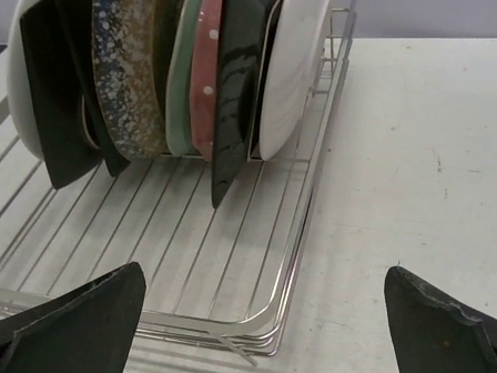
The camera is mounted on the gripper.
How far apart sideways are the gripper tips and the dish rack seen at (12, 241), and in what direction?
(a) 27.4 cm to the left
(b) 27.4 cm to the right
a

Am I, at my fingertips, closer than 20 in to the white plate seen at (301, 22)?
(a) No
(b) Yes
b

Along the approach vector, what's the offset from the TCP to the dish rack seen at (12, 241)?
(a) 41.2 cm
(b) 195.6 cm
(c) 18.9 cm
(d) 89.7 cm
c

